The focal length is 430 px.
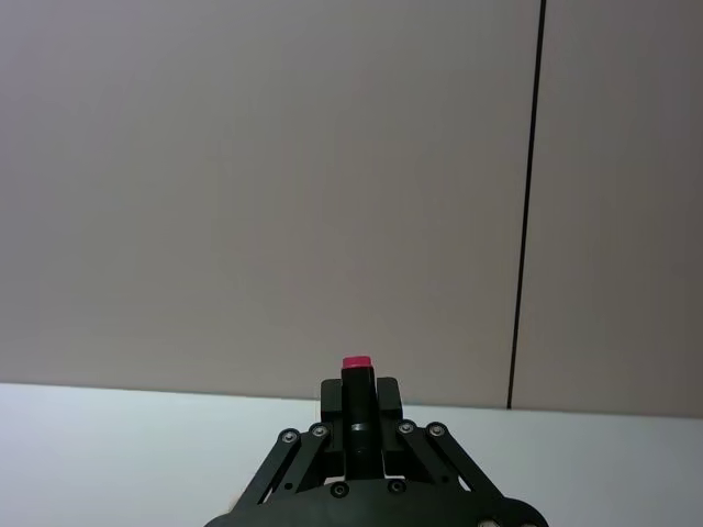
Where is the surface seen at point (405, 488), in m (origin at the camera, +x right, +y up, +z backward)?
(0.014, -0.054, -0.104)

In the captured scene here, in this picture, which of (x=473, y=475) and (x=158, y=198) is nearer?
(x=473, y=475)

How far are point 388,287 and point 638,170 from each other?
0.239m

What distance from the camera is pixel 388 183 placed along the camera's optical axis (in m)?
0.388

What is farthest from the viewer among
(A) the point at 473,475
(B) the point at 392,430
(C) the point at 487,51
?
(C) the point at 487,51

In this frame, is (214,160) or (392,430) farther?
(214,160)

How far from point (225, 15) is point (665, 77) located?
1.101ft

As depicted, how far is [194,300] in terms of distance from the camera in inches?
19.15

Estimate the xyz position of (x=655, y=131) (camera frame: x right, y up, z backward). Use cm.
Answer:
(23.9, 10.3, -33.3)

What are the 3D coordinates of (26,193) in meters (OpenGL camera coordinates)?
(-0.334, 0.073, -0.447)

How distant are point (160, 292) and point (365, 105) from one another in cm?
30.8

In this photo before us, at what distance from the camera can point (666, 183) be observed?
0.352 meters

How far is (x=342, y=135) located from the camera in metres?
0.373

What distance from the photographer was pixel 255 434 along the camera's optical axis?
1.311ft

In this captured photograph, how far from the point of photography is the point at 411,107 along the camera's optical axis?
1.157 ft

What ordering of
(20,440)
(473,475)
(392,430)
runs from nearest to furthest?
(473,475)
(392,430)
(20,440)

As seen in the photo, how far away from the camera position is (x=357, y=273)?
43.9 cm

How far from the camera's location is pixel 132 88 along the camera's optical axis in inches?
14.89

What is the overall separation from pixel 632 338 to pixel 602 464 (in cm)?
14.6

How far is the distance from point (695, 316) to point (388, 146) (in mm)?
335

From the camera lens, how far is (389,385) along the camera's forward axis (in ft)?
0.503

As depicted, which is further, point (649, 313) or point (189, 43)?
point (649, 313)

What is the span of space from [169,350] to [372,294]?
0.872ft
